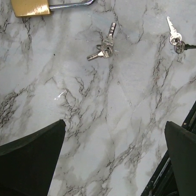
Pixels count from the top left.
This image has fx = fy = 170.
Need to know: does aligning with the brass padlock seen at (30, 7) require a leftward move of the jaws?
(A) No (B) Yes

B

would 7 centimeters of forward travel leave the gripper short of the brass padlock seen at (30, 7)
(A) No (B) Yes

B

